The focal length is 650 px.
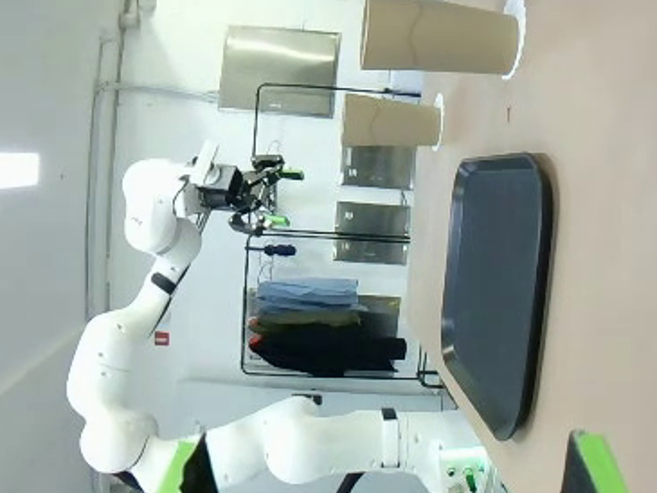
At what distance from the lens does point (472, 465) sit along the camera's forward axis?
3.406ft

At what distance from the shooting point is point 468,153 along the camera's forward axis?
821mm

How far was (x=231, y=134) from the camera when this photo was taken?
432.2 cm

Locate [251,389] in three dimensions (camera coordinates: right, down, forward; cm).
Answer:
(-54.6, 98.9, 445.5)

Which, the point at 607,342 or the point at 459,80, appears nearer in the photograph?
the point at 607,342

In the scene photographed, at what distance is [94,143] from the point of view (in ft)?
13.203

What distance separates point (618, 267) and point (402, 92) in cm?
401.5

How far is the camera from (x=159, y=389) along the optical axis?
175.24 inches

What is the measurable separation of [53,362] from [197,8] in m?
2.507

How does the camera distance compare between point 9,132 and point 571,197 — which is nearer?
point 571,197

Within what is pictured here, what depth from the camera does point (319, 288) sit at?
167.98 inches

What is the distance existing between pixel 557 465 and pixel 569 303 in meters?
0.126

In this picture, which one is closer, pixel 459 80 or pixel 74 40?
pixel 459 80

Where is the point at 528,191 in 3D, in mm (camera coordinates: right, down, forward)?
(177, -50, 562)

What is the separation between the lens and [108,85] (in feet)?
13.404

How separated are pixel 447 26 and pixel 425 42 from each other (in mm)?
28

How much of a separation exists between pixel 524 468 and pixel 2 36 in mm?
2967

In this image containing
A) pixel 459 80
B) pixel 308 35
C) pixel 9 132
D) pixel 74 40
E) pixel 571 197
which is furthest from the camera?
pixel 308 35

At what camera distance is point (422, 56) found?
0.643 m

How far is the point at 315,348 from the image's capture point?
4.302 meters

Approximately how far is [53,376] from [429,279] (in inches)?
126.14

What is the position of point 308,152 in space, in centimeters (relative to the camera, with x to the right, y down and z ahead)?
(-13.6, -63.1, 434.1)

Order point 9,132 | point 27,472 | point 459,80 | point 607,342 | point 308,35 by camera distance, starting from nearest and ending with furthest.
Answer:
point 607,342 → point 459,80 → point 9,132 → point 27,472 → point 308,35
